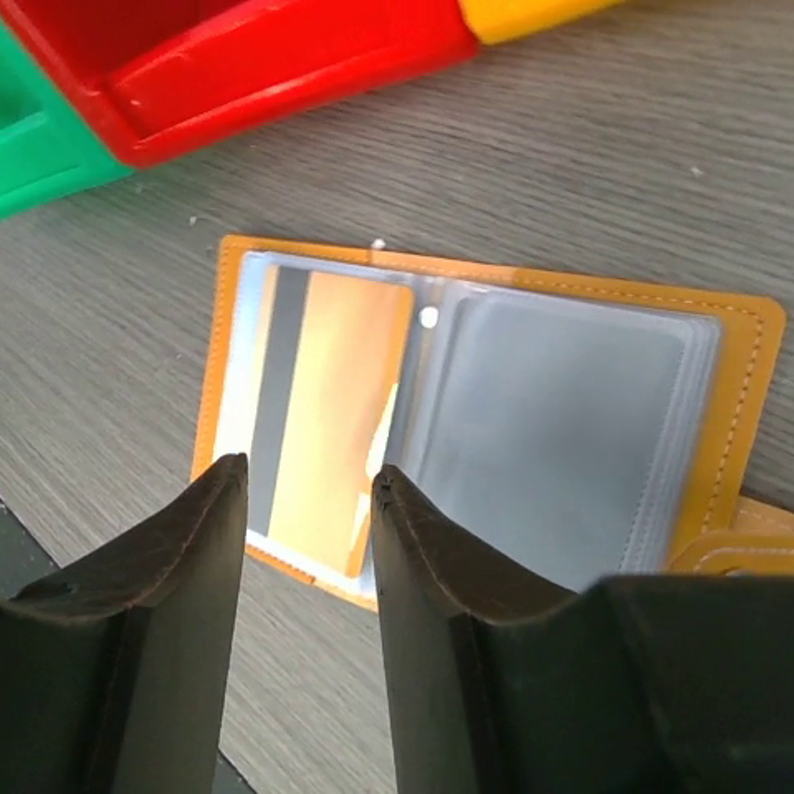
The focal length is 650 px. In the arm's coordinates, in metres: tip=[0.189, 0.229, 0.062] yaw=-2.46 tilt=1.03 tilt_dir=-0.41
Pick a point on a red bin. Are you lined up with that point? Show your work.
Red bin: at (167, 78)
Going straight down, the gripper lands at: (407, 459)
Gap right in the picture ≈ -0.048 m
Gap up in the picture ≈ 0.104 m
Picture right, in the arm's axes = (cos(yaw), sin(yaw)) = (cos(-2.46), sin(-2.46)) = (-0.777, -0.630)
Picture up, in the arm's axes = (-sin(yaw), cos(yaw)) = (0.630, -0.777)
Move = gap right × picture right + gap up × picture up = -0.048 × (-0.777, -0.630) + 0.104 × (0.630, -0.777) = (0.103, -0.051) m
Target = tip + move = (0.189, 0.229) + (0.103, -0.051) = (0.292, 0.178) m
Distance to move = √(0.103² + (-0.051)²) = 0.115 m
Lined up (within 0.02 m)? 0.115 ≥ 0.02, so no
